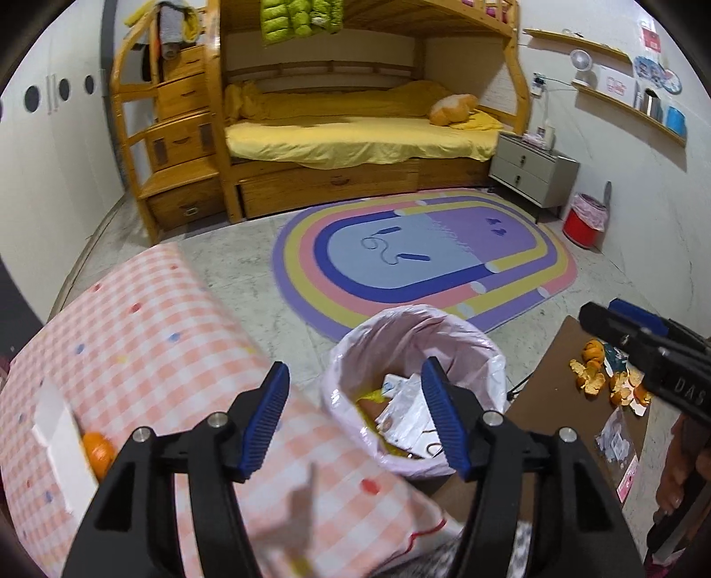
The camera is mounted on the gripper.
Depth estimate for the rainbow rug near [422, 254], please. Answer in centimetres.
102.5
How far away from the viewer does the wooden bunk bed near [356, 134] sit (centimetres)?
113.0
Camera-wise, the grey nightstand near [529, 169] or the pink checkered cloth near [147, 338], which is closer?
pink checkered cloth
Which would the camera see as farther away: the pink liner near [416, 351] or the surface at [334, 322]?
surface at [334, 322]
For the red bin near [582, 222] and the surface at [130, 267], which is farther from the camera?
red bin near [582, 222]
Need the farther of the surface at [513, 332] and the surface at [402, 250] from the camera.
surface at [402, 250]
